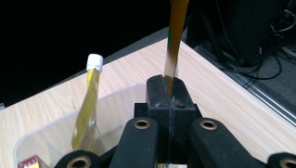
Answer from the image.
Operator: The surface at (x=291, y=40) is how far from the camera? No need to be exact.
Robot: 151 centimeters
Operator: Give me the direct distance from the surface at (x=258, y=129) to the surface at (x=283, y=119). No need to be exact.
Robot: 6 centimeters
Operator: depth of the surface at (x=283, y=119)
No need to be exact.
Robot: 42 centimeters
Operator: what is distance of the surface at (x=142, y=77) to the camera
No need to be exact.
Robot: 51 centimeters
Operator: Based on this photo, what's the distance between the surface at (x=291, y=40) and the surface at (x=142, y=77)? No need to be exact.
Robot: 151 centimeters
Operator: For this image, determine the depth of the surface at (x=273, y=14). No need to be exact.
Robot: 115 centimeters
